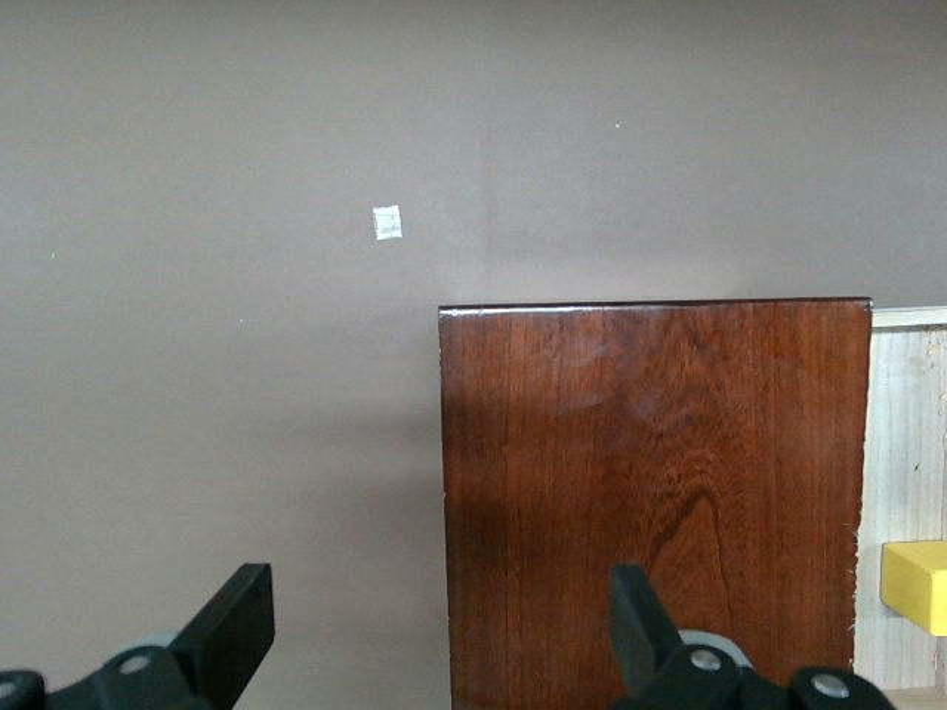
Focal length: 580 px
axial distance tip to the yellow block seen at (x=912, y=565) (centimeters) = 25
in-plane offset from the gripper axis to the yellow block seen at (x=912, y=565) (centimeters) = right: 33 and down: 11
